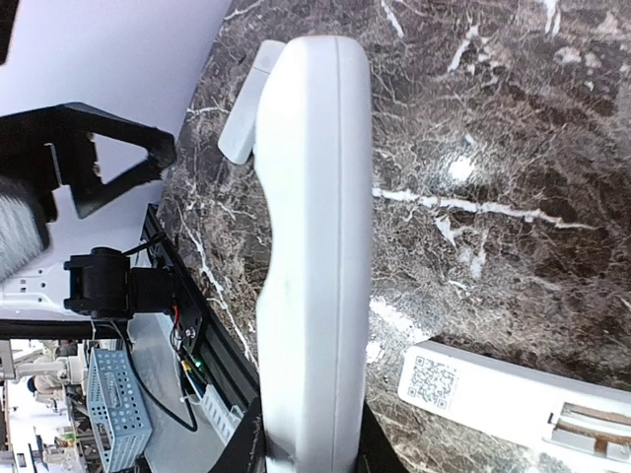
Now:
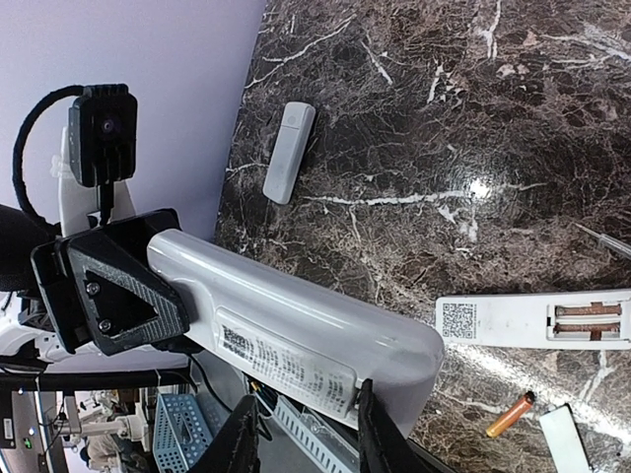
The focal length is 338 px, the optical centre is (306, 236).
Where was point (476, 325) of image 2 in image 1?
[454, 396]
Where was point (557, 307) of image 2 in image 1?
[566, 404]
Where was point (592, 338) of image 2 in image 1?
[596, 449]
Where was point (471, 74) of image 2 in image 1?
[518, 47]
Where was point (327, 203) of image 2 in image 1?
hidden
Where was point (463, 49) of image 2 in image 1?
[512, 13]
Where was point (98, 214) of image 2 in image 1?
out of view
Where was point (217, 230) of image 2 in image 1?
[168, 178]
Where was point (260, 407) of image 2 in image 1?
[190, 389]
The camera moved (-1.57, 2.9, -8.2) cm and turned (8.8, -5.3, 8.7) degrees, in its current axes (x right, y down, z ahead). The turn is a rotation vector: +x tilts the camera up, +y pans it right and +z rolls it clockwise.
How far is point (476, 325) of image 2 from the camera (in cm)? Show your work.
Match in image 1: (454, 396)
Lens distortion: too large to triangulate
Depth ≈ 21.2 cm
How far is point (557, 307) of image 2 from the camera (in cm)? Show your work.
Match in image 1: (566, 404)
Lens distortion: too large to triangulate
Depth ≈ 17.0 cm
